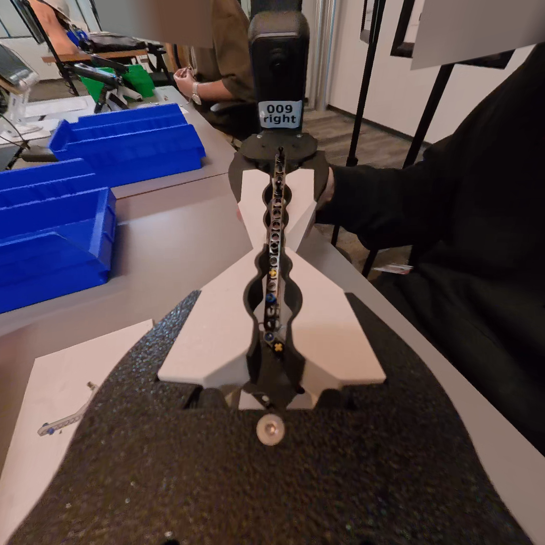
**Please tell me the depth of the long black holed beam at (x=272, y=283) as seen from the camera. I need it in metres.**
Around 0.135 metres.

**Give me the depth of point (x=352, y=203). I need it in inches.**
I'd estimate 12.5 inches.

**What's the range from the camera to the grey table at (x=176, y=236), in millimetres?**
Estimated at 399 millimetres.

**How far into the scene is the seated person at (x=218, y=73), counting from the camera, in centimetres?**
91.9 centimetres from the camera.

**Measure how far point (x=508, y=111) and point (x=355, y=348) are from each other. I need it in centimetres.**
The distance is about 34.9 centimetres.

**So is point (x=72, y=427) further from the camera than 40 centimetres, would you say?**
No

